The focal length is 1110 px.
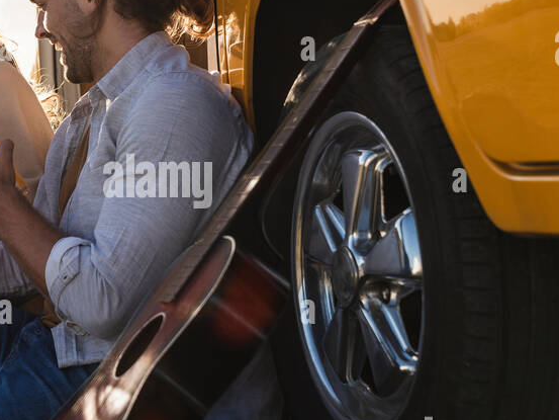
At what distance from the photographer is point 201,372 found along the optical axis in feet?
6.32

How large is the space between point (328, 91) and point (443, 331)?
53cm

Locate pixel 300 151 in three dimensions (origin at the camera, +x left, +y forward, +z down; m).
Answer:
(-0.04, 2.41, -0.13)

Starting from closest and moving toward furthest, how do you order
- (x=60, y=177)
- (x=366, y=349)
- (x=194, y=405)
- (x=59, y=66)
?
(x=194, y=405), (x=366, y=349), (x=60, y=177), (x=59, y=66)

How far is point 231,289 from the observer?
1.94 m

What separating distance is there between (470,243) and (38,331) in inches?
41.0

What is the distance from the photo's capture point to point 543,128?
1.71 meters

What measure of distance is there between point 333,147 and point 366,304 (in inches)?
13.9

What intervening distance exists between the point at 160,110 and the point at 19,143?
817mm

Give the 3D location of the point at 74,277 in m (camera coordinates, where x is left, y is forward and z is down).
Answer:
(0.41, 2.21, 0.14)

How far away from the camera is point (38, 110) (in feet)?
10.3

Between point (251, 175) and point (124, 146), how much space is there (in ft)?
0.96

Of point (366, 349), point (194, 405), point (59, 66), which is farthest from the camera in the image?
point (59, 66)

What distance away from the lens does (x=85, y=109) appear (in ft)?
8.72

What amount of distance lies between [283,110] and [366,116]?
0.83ft

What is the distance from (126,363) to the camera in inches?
82.2

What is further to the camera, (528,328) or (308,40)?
(308,40)

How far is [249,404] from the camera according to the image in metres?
2.46

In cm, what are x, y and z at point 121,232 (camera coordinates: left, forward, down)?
(32, 222, 4)

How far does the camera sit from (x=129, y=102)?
243 cm

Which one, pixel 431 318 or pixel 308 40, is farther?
pixel 308 40

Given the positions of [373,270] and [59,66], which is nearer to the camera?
[373,270]

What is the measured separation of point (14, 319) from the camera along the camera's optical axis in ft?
8.54
